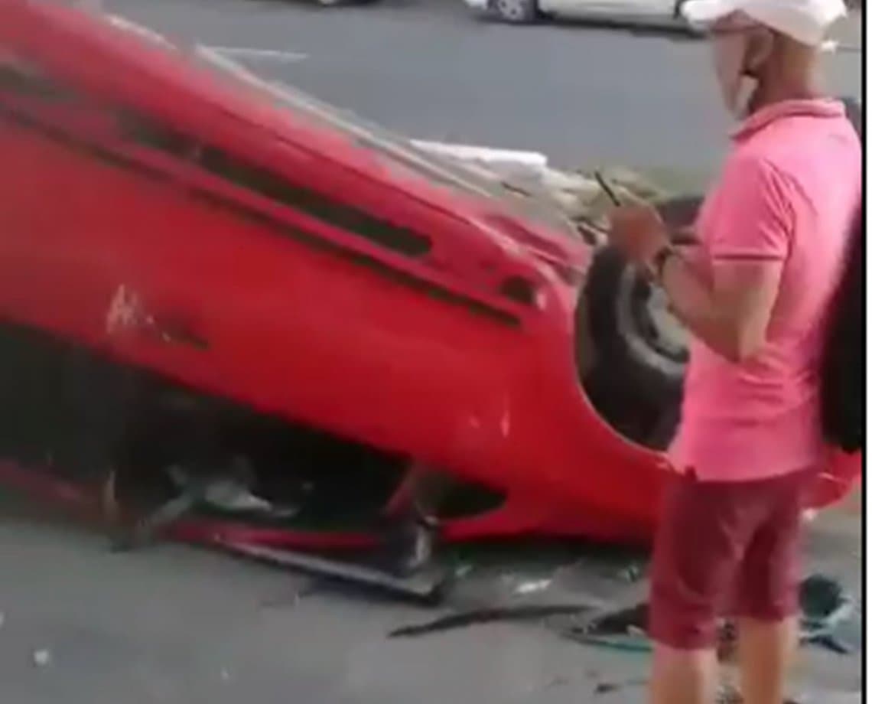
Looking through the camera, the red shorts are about 4.6 metres away.
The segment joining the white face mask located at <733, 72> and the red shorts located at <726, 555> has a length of 0.8 metres.
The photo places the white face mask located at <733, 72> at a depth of 4.5 metres.
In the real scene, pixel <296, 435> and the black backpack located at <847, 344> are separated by 1.0 metres, point to point.
